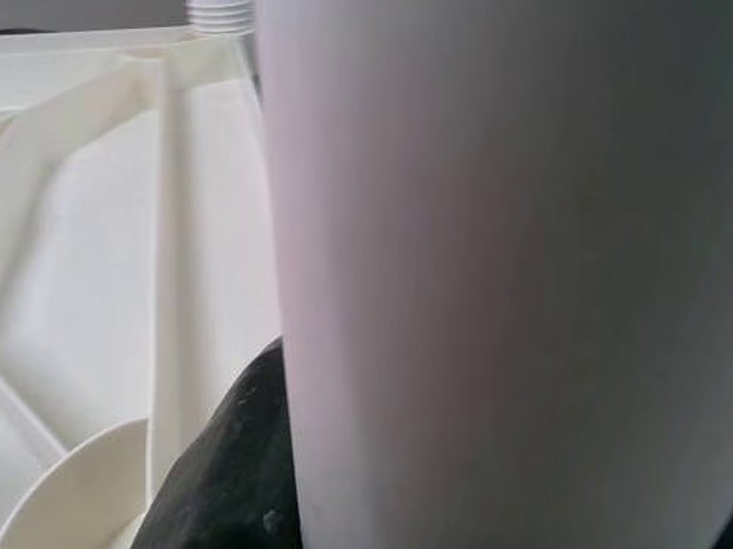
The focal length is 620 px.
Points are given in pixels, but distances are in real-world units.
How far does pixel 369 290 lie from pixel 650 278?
0.023 meters

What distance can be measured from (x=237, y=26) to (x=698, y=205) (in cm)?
39.9

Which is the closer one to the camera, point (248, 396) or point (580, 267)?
point (580, 267)

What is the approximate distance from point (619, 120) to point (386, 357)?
0.027 meters

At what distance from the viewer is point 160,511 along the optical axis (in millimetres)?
62

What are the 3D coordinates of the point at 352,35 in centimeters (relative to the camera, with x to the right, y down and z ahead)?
(-0.1, -1.8, 4.6)

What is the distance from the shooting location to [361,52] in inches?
1.82

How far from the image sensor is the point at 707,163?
44 mm

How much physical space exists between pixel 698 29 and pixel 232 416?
56 mm

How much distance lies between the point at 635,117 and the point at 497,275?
0.016m

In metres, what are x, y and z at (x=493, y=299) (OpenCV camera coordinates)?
(0.011, 0.002, 0.050)

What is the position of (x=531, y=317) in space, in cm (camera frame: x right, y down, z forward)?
(1.4, 0.4, 5.0)

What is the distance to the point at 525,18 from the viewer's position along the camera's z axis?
0.042 metres

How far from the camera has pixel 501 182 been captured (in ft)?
0.153

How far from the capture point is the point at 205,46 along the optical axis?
1.278 feet

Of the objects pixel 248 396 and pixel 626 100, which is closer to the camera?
pixel 626 100

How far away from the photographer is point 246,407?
0.068 meters

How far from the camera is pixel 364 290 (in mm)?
54

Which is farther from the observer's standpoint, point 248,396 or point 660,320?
point 248,396

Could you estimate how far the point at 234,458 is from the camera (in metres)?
0.063
